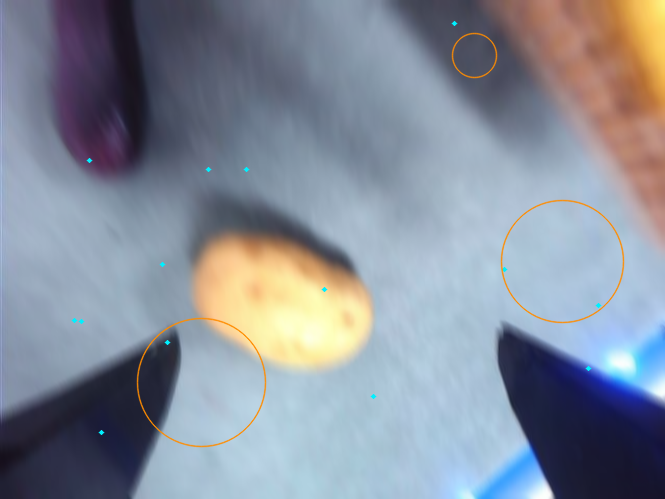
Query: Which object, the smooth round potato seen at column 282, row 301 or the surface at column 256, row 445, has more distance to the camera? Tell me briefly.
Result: The surface at column 256, row 445.
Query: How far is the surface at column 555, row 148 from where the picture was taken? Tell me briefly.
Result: Roughly 27.6 cm.
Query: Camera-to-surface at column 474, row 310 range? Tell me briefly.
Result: Roughly 27.6 cm from the viewpoint.
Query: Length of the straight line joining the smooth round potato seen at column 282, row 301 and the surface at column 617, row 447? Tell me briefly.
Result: 16.8 cm
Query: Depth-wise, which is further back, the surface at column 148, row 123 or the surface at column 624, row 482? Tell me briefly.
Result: That's the surface at column 148, row 123.
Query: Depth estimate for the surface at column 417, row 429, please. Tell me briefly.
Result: 27.7 cm.
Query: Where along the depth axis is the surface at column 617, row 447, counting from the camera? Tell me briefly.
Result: 6.5 cm or so.
